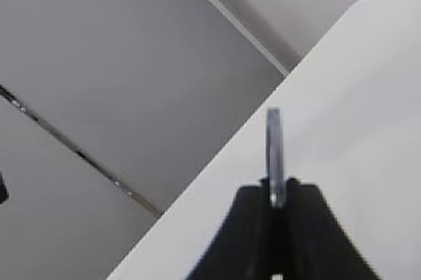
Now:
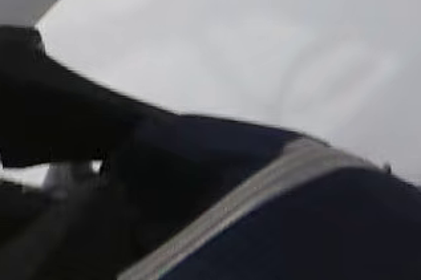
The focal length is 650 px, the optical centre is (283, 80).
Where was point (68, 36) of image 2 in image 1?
[239, 165]
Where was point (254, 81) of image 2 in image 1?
out of view
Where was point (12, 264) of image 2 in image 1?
on the gripper
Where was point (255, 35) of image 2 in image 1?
out of view
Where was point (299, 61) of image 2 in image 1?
out of view
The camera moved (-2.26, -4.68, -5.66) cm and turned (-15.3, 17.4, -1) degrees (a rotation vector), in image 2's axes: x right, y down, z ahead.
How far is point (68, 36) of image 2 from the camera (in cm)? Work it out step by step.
Match in image 1: (239, 165)
Lens distortion: small
With the camera's turn undone = (239, 165) rotated by (15.3, -17.4, 1) degrees = (29, -14)
Disparity in y = -14 - 36 = -50 px
Pixels from centre = -14 - 80 = -94 px
Depth = (focal length * move down - pixels from centre * move ahead) / disparity = (650 * (-4.68) - (-94) * (-5.66)) / (-50) = (-3042 - 532.04) / (-50) = -3574.04 / (-50) = 71.5 cm
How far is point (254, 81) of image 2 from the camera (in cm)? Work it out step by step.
Match in image 1: out of view, so can't triangulate
Depth: about 54.5 cm
